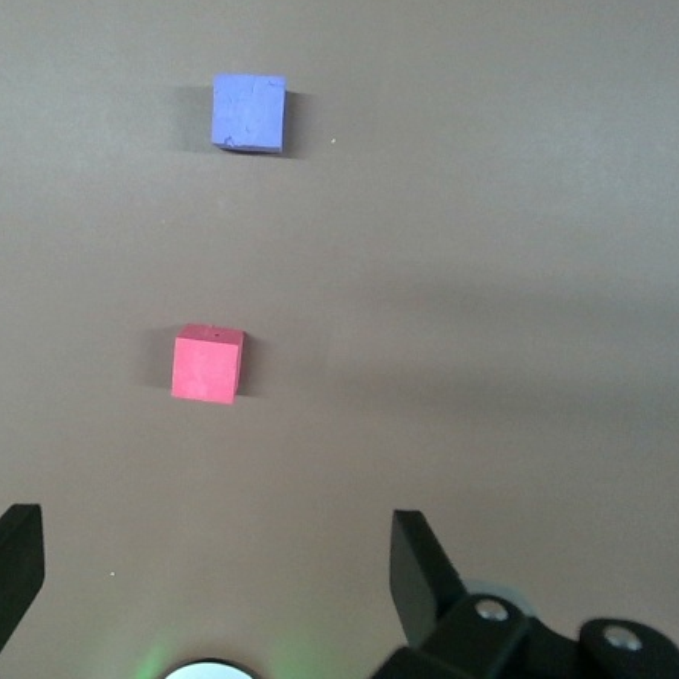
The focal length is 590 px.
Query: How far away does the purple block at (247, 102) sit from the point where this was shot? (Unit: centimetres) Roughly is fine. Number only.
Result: 51
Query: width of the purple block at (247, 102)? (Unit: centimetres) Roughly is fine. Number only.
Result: 6
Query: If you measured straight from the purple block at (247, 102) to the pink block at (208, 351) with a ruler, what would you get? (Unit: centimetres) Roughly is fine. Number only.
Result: 22
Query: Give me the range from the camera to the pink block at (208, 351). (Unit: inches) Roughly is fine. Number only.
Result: 22
